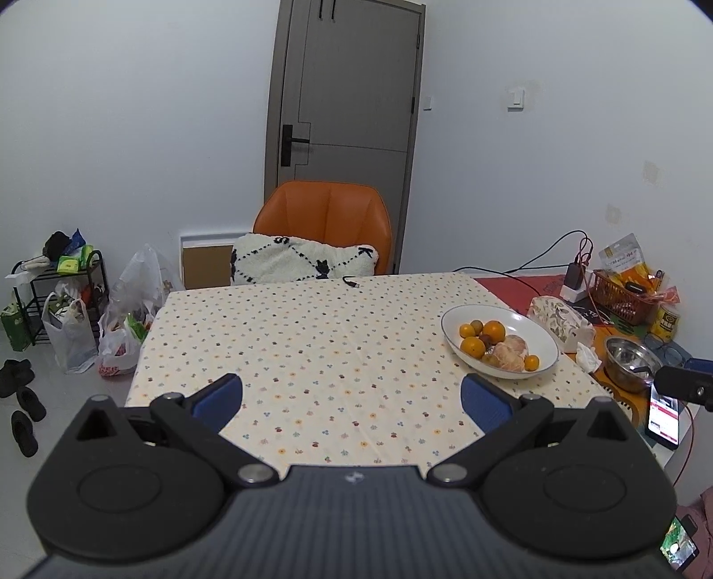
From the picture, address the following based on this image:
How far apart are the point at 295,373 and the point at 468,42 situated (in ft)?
5.61

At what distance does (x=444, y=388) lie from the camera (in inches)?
16.73

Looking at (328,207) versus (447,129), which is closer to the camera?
(328,207)

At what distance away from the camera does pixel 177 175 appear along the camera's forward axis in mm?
1498

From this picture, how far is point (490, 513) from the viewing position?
46 mm

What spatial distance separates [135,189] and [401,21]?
71.66 inches

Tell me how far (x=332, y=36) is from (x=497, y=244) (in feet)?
4.67

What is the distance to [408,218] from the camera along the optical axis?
201.5 centimetres

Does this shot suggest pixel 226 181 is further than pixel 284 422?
Yes

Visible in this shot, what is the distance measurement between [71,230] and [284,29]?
1.63 m

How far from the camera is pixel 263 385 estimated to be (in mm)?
404

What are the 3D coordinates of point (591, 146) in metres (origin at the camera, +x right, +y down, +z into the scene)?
(0.782, -0.496, 0.793)

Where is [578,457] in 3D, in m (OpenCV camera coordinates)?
(0.050, 0.036, 0.055)

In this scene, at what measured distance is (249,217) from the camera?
174.8 centimetres

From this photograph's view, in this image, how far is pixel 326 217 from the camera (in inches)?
44.89

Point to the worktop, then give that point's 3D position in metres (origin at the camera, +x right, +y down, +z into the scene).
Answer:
(312, 339), at (-0.064, 0.065, 0.513)

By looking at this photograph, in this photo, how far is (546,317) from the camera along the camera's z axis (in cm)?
56.9

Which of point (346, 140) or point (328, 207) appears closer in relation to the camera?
point (328, 207)
